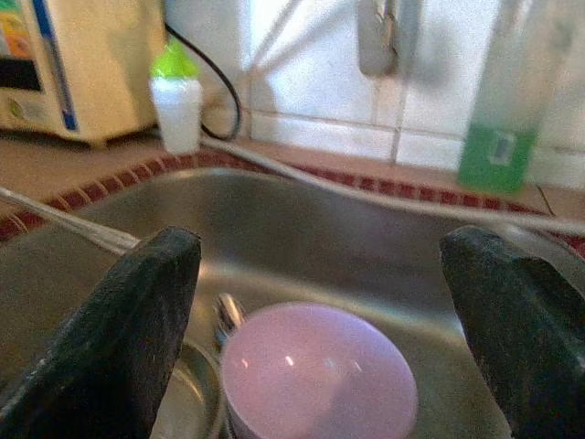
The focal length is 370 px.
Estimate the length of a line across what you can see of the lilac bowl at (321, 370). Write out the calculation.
Actual size ≈ 14.1 cm
Opposite edges: (221, 370), (410, 370)
Size in the image = 410 - 221 = 189 px
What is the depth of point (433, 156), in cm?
40.6
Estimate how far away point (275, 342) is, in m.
0.314
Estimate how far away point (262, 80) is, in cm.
44.8
